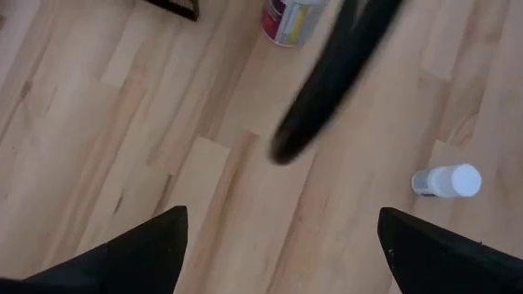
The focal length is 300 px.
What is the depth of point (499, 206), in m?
0.381
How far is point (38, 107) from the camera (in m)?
0.322
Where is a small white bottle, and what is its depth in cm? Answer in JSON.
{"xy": [446, 182], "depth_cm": 31.2}
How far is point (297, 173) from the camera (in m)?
0.351
